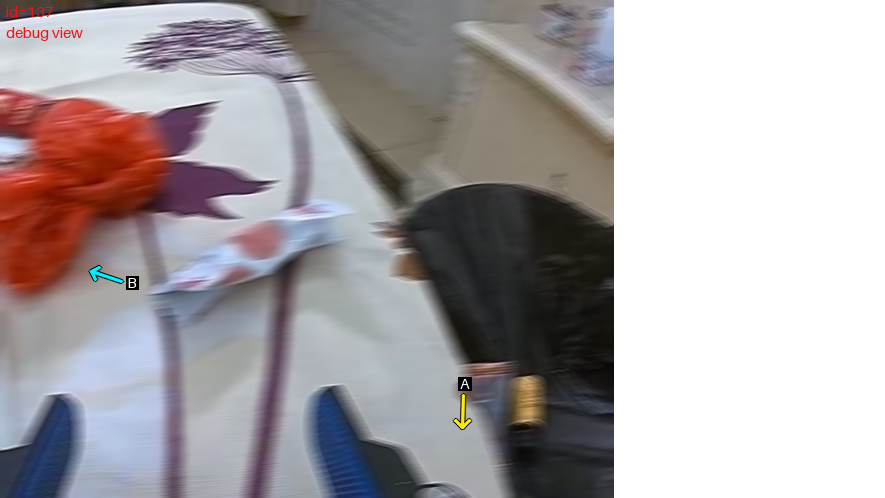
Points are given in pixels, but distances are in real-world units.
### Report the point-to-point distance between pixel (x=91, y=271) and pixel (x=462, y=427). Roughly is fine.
0.14 m

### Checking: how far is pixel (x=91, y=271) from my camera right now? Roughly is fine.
0.17 m

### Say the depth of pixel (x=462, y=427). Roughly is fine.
0.15 m

